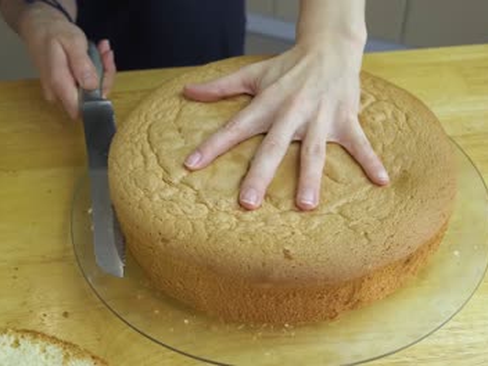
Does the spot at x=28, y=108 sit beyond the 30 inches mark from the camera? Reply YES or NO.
YES.
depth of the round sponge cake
About 34.1 inches.
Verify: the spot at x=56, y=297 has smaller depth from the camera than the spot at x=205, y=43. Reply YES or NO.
YES.
